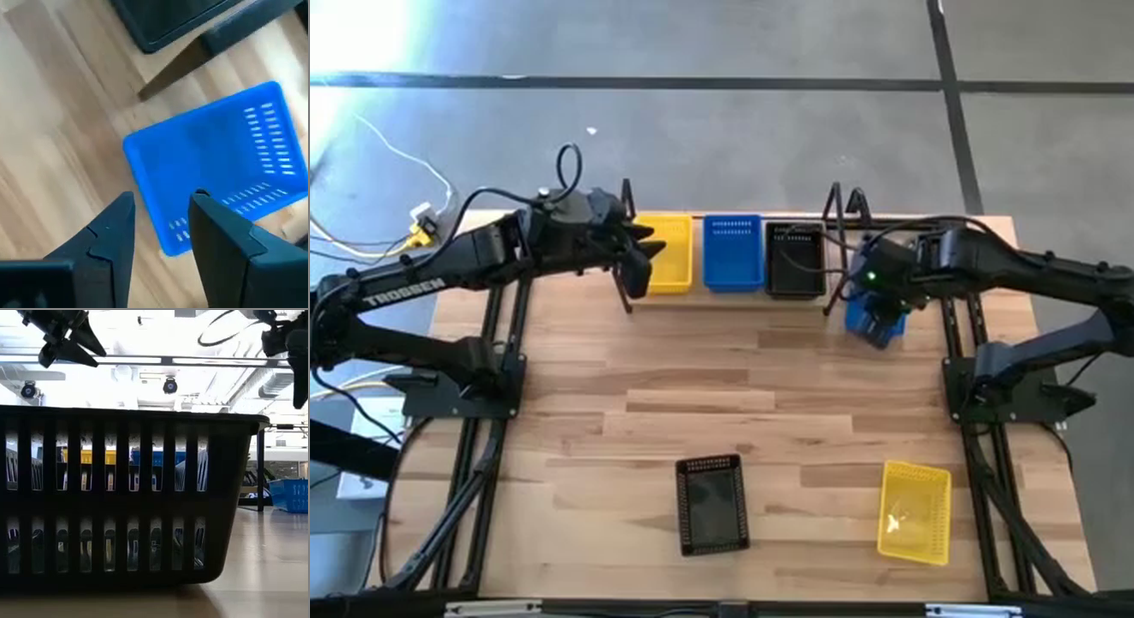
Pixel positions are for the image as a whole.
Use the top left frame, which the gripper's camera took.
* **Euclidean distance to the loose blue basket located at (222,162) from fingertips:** 22.2 cm
